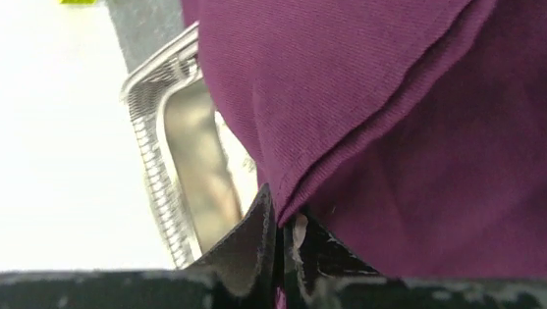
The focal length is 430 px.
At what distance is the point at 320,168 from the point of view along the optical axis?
0.117 metres

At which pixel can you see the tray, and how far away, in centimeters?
[189,146], 28.0 centimeters

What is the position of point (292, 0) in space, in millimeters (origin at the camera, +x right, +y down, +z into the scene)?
(6, -46, 123)

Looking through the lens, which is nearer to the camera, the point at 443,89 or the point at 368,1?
the point at 368,1

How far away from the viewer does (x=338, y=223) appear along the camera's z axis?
0.190 meters

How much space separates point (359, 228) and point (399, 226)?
0.018m

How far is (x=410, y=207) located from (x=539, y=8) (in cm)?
8.6

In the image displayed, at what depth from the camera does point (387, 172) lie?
0.558 feet

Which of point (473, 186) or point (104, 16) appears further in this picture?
point (104, 16)

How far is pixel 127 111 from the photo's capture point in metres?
0.264

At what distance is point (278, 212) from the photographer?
0.365ft

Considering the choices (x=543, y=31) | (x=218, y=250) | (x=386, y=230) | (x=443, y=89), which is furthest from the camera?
(x=386, y=230)

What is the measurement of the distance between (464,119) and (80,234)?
0.350 meters

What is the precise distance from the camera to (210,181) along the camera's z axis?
28.7cm

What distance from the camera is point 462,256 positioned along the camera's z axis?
0.154 m

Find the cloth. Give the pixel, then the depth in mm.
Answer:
(375, 28), 113 mm

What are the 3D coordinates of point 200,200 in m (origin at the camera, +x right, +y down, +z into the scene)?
(-0.047, 0.030, 0.282)

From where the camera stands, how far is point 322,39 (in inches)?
4.67

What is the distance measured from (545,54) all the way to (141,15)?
31.9 cm
